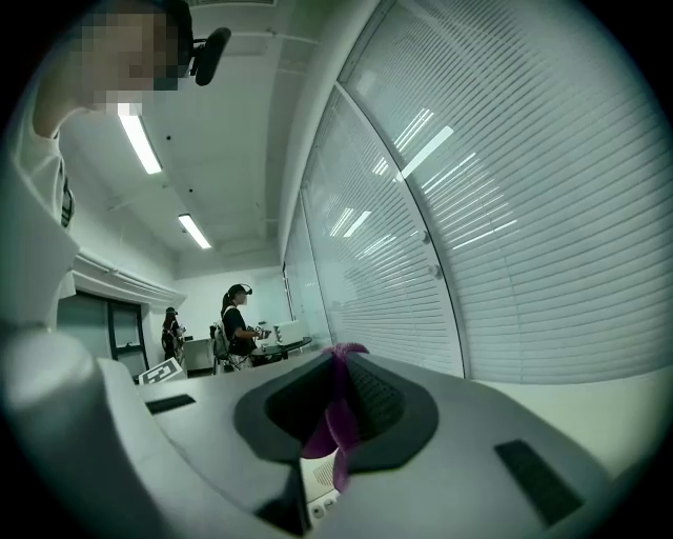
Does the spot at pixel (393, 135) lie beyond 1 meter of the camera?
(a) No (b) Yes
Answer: a
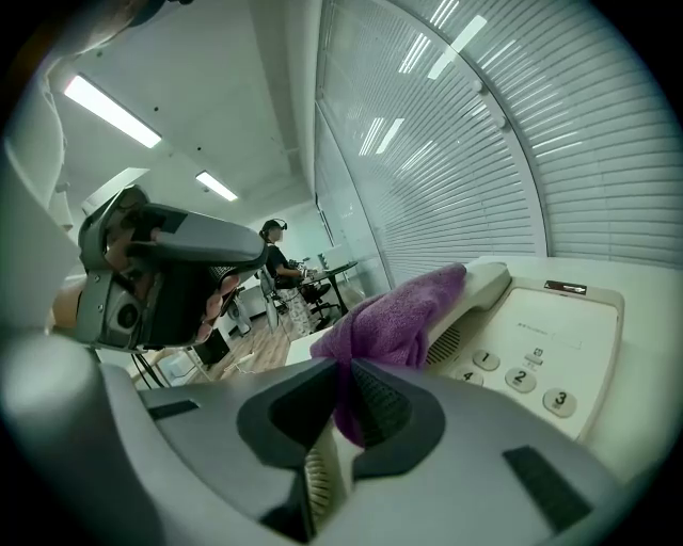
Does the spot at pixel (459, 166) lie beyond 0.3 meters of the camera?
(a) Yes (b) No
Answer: a
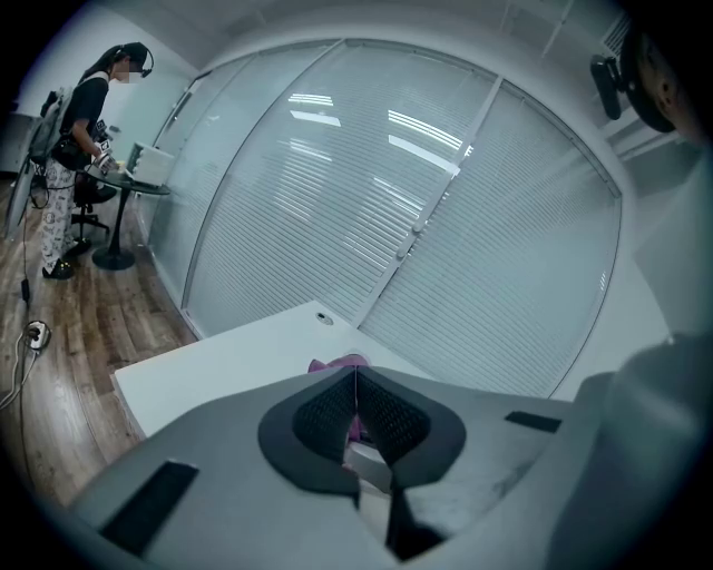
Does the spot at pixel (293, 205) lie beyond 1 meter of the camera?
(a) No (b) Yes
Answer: a
